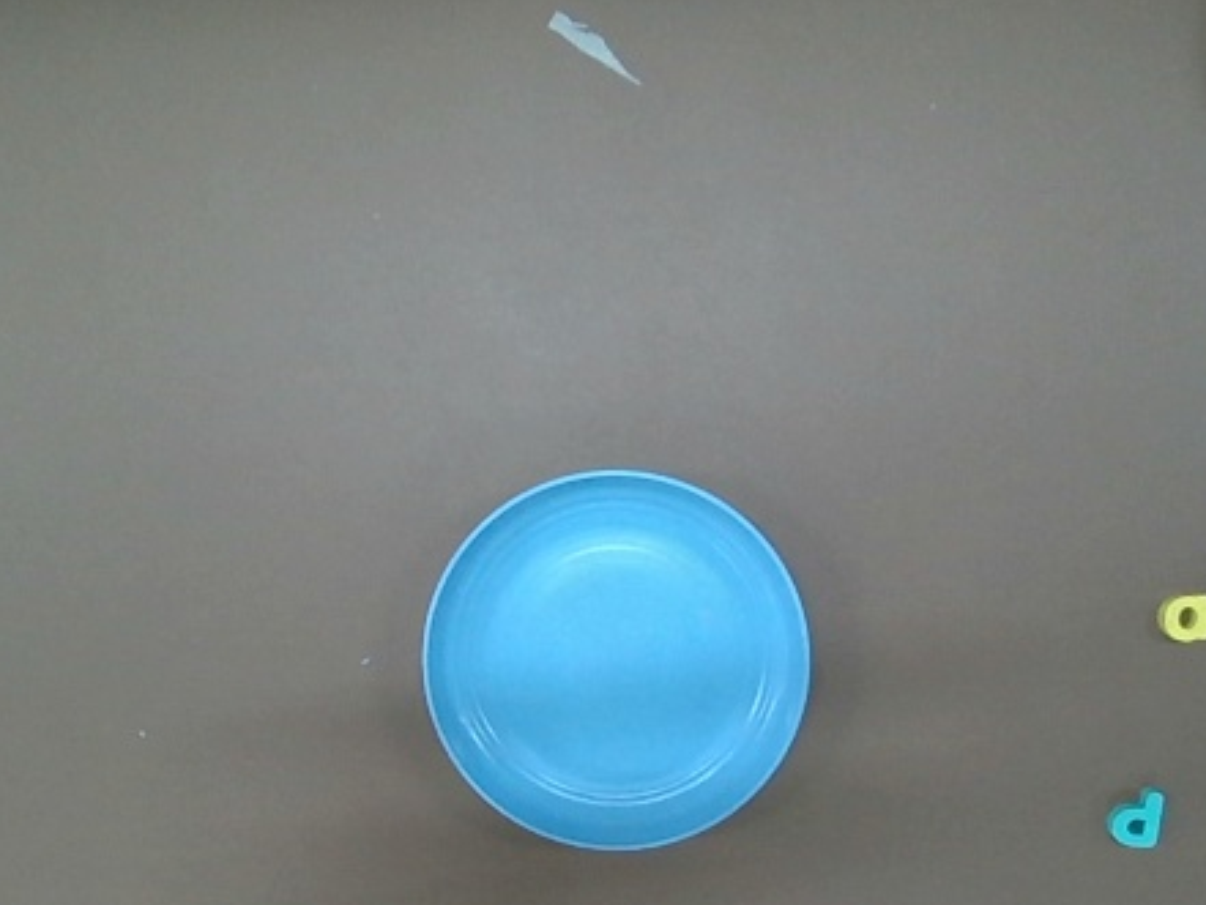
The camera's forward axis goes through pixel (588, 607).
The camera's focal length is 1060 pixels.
[request] The camera defines the axes x right, y down, z forward. What's the position of the yellow letter relative to it in mm?
[reply] (314, 4, 554)
